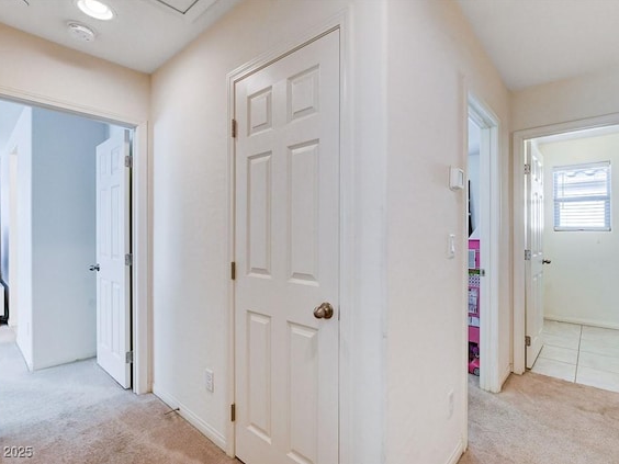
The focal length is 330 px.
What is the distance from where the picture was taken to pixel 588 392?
240 cm

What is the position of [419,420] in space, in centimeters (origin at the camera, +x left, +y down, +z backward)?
(-47, 81, -139)

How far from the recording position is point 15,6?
1803 mm

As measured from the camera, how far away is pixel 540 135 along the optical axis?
2.60 meters

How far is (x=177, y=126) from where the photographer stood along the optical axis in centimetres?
225

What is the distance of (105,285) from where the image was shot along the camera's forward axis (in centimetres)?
288

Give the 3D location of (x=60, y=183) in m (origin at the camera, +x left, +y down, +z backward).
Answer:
(2.29, -0.45, -3.14)

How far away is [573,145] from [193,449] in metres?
5.21

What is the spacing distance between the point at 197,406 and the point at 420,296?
1.57m

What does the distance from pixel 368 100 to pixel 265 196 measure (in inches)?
26.2

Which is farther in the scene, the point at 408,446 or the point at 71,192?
the point at 71,192

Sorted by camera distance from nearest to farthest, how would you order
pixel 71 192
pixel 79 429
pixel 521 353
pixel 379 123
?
pixel 379 123, pixel 79 429, pixel 521 353, pixel 71 192

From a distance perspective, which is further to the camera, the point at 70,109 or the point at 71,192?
the point at 71,192

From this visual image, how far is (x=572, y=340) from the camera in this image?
3513 mm

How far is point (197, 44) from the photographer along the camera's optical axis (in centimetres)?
208

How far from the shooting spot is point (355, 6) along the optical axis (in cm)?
126

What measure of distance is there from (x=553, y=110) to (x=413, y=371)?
2.46 m

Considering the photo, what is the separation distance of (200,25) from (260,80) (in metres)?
0.69

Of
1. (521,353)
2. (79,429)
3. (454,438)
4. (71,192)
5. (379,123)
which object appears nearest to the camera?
(379,123)

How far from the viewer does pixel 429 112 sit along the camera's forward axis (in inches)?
56.7

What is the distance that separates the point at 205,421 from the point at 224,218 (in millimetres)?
1219

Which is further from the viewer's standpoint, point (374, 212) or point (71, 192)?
point (71, 192)

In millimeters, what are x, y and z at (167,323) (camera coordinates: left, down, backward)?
(989, 637, -2344)
